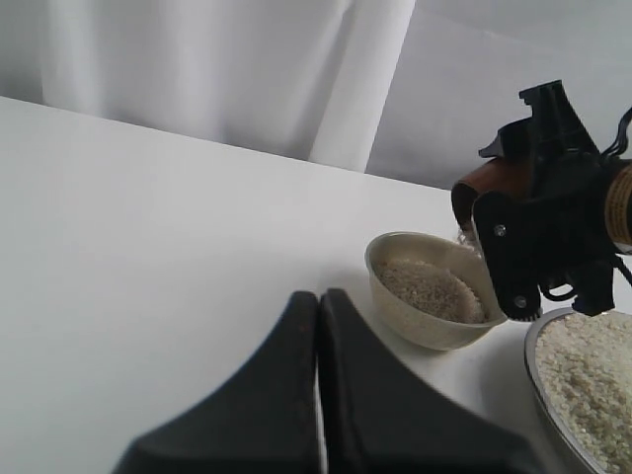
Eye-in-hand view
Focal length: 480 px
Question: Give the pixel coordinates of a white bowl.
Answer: (x=420, y=327)

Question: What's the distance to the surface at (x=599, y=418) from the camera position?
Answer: 13.3 inches

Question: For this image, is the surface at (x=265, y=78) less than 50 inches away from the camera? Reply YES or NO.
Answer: YES

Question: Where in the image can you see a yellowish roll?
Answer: yellowish roll not visible

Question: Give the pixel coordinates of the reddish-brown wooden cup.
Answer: (x=481, y=184)

